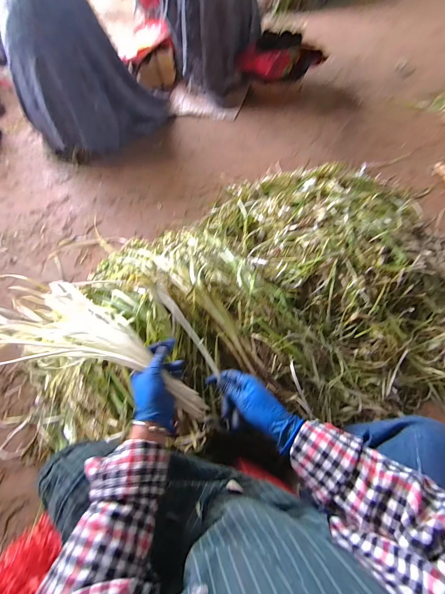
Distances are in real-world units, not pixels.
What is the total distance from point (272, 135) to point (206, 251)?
1.221 metres

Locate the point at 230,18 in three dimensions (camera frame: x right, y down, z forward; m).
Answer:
(0.050, -1.641, 1.502)

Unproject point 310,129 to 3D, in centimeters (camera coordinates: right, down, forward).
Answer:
(53.6, -102.4, 155.5)

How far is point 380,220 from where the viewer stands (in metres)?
0.924

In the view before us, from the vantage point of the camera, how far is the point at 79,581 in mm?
255

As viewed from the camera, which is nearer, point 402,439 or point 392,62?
point 402,439

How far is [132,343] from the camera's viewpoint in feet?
1.399

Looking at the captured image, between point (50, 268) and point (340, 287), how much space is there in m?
1.215

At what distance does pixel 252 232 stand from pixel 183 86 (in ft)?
5.094

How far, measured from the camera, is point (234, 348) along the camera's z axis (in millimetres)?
614

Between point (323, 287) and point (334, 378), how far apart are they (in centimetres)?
28.9

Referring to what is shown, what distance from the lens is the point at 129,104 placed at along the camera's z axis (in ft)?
4.964

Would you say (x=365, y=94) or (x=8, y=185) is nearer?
(x=8, y=185)

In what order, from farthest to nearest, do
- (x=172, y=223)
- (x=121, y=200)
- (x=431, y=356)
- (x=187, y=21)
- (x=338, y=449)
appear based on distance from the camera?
(x=187, y=21) > (x=121, y=200) > (x=172, y=223) > (x=431, y=356) > (x=338, y=449)

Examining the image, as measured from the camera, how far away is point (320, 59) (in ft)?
5.330

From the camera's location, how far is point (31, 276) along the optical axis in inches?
44.12

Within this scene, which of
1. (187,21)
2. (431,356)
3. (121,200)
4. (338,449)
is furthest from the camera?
(187,21)

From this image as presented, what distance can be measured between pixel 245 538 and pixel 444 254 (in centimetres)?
125.4

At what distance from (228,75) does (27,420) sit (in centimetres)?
216.8

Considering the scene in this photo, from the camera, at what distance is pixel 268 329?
0.632 metres

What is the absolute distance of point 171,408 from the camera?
1.314ft

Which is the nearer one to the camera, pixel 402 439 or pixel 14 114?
pixel 402 439

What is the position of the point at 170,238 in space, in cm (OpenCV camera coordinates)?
(-17.7, -20.0, 87.1)
